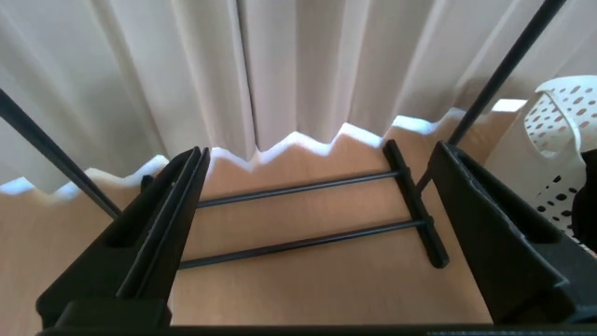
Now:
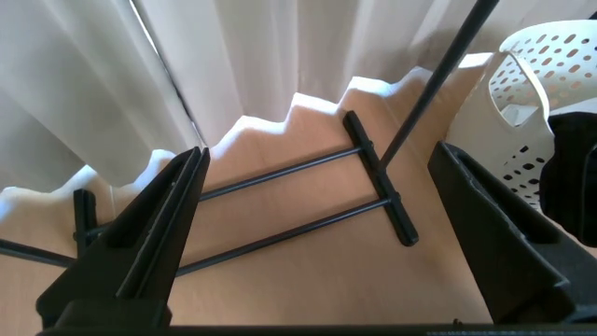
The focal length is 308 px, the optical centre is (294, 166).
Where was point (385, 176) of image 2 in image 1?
[420, 200]
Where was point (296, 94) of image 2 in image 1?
[345, 124]
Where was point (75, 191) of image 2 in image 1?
[143, 177]
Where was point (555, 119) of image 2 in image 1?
[587, 152]
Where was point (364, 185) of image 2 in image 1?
[399, 206]
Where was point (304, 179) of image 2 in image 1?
[343, 194]
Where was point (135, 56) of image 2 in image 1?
[227, 63]
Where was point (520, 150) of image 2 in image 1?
[554, 180]
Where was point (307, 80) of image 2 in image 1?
[357, 112]
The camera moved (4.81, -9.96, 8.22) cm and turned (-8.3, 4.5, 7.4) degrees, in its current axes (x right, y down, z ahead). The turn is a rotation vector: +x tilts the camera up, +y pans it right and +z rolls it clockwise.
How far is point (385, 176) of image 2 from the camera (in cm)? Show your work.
Match in image 1: (420, 200)
Lens distortion: small
Corrected for the turn = (420, 200) rotated by (8.3, -4.5, -7.4) degrees = (393, 141)
Shift in y = 141 − 176 = -35 px
Pixels from centre = 141 − 166 = -25 px
Depth = (focal length × move down − pixels from centre × move ahead) / shift = (308 × (-9.96) − (-25) × 8.22) / (-35) = (-3067.68 − (-205.5)) / (-35) = -2862.18 / (-35) = 81.8 cm
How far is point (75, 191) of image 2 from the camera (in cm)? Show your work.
Match in image 1: (143, 177)
Lens distortion: small
Corrected for the turn = (143, 177) rotated by (8.3, -4.5, -7.4) degrees = (112, 154)
Shift in x = 112 − 75 = 37 px
Pixels from centre = 112 − 294 = -182 px
Depth = (focal length × move right − pixels from centre × move ahead) / shift = (308 × 4.81 − (-182) × 8.22) / 37 = (1481.48 − (-1496.04)) / 37 = 2977.52 / 37 = 80.5 cm
